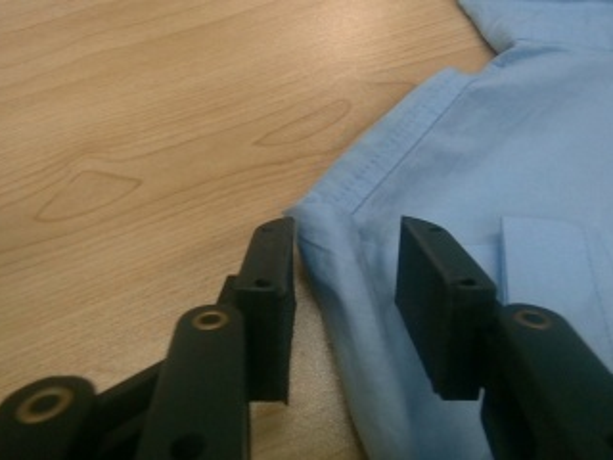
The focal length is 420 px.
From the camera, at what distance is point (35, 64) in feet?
0.49

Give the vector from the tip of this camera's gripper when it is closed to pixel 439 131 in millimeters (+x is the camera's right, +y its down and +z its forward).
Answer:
(29, -35, 4)

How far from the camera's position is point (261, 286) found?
0.240ft

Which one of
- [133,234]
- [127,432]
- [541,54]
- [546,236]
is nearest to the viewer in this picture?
[127,432]

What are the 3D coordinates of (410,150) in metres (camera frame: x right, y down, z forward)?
(0.029, -0.022, 0.114)

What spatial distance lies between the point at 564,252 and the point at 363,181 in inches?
1.97

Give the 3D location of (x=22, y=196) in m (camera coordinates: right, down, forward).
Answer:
(-0.086, -0.010, 0.125)

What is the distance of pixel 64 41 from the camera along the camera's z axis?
157mm

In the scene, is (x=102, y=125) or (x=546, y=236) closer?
(x=546, y=236)

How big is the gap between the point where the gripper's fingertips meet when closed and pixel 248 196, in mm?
34

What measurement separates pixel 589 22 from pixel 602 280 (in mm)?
113

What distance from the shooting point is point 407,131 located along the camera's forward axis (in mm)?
116

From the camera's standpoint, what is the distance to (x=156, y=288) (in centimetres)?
11.2

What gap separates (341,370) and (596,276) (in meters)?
0.06

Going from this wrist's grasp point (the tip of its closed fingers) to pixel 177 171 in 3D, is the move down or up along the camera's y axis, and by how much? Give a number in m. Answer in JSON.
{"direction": "up", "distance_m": 0.026}

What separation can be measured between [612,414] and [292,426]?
0.07 meters

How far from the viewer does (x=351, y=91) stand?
147 mm

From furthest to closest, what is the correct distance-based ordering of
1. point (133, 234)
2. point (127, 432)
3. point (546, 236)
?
point (133, 234) → point (546, 236) → point (127, 432)

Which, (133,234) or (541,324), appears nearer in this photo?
(541,324)

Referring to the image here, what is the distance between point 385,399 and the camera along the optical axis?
7.9cm

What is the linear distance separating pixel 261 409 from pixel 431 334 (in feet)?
0.15

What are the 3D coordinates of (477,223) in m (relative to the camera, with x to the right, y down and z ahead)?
(0.043, -0.002, 0.104)

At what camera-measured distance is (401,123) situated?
0.386 ft

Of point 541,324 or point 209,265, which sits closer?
point 541,324

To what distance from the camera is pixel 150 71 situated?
15.0cm

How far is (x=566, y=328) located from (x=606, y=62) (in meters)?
0.13

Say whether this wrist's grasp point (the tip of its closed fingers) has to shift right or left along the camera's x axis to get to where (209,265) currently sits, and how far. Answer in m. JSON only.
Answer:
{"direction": "left", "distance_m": 0.036}
